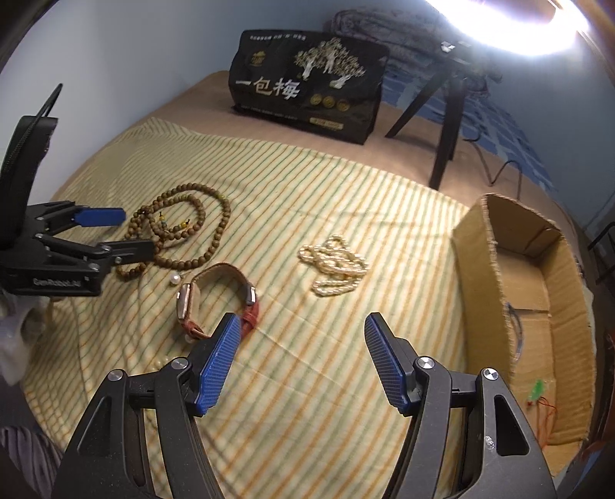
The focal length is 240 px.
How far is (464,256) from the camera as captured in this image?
17.5 centimetres

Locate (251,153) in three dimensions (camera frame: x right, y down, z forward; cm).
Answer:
(-6.2, -12.5, 26.7)

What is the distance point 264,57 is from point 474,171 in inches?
14.82

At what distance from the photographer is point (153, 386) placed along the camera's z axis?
61 millimetres

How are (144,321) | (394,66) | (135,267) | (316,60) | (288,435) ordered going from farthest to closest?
(394,66), (316,60), (135,267), (144,321), (288,435)

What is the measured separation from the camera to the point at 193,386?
0.07m

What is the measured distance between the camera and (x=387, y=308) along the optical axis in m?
0.17

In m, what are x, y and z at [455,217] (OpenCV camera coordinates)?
(0.173, -0.042, 0.225)

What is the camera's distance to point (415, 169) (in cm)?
27.7

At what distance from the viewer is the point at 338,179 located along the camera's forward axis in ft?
0.81

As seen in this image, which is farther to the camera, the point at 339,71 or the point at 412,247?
the point at 339,71

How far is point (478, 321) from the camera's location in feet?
0.45

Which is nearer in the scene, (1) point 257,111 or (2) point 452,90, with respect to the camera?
(2) point 452,90

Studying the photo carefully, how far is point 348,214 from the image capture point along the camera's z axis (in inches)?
8.61

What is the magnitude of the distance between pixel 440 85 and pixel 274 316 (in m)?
0.33

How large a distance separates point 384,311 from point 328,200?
4.67 inches

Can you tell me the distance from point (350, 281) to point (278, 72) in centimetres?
30.2

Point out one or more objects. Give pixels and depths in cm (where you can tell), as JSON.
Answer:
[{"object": "cream bead bracelet", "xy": [162, 363]}, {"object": "single loose pearl", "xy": [175, 279], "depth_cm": 17.5}, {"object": "cardboard box", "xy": [496, 292], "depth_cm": 11.5}, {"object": "red-strapped watch", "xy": [219, 296], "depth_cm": 17.1}, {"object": "small green-and-red trinket", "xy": [538, 392]}, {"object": "pearl strand", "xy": [333, 265]}]
